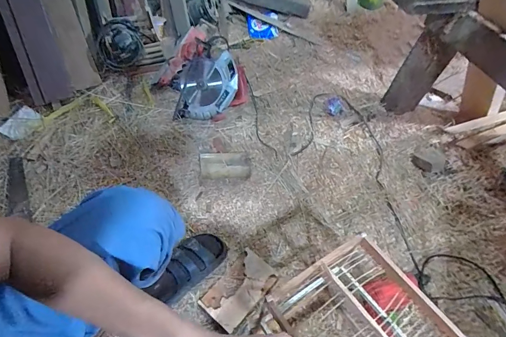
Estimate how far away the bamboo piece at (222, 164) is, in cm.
105.5
